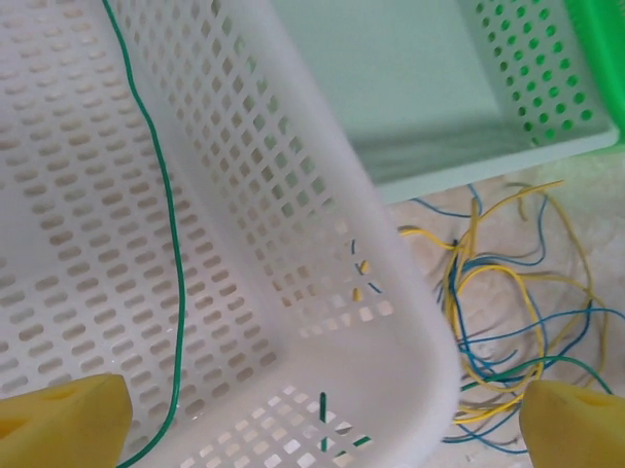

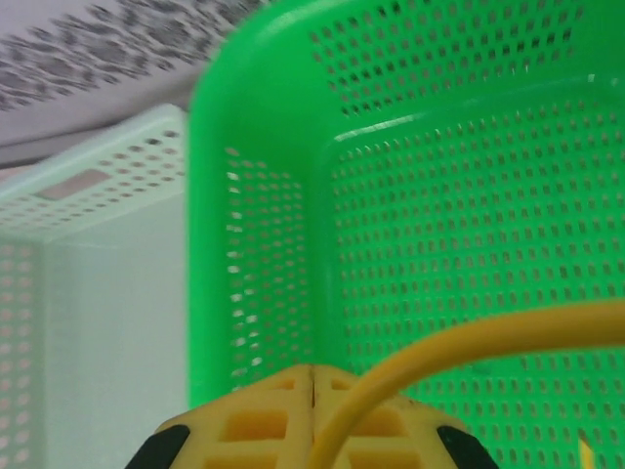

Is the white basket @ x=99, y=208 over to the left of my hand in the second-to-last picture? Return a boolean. true
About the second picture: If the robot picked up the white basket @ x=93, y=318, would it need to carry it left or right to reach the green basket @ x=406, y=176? right
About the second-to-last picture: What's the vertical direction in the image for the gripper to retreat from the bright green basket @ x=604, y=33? down
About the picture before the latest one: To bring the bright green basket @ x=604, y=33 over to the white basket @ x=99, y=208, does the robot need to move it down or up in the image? down
